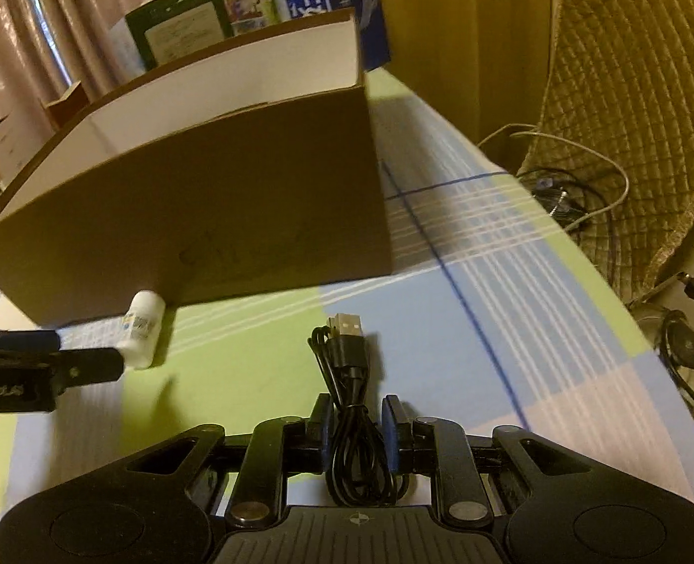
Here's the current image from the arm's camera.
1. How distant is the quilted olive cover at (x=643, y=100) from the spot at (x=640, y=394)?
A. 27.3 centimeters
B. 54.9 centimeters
B
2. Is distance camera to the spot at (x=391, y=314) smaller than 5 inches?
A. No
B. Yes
A
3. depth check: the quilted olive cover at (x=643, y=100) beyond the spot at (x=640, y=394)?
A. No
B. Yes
B
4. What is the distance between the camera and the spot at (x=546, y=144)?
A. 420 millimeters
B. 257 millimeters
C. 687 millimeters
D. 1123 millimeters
C
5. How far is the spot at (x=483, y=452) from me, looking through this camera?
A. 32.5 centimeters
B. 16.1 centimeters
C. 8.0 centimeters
C
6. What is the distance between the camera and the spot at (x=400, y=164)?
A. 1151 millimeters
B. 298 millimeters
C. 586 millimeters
B
